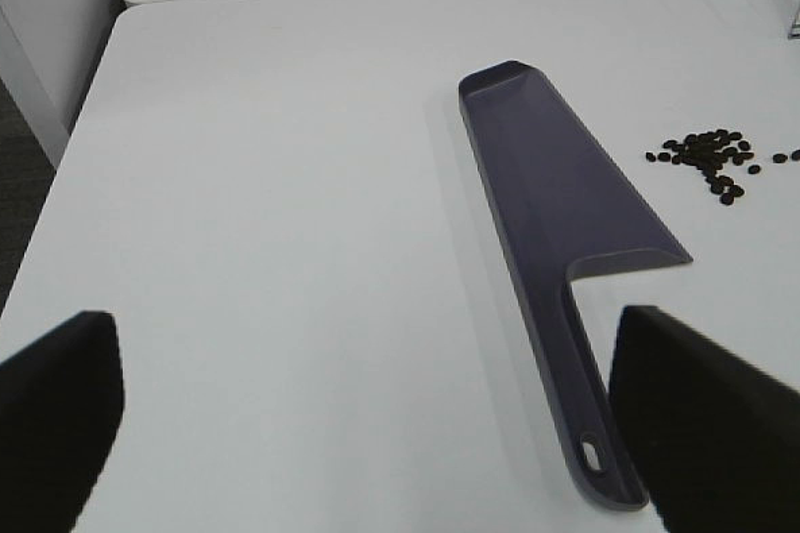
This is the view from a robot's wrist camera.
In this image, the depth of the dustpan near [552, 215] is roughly 474 mm.
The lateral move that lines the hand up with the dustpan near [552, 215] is 137 mm to the right.
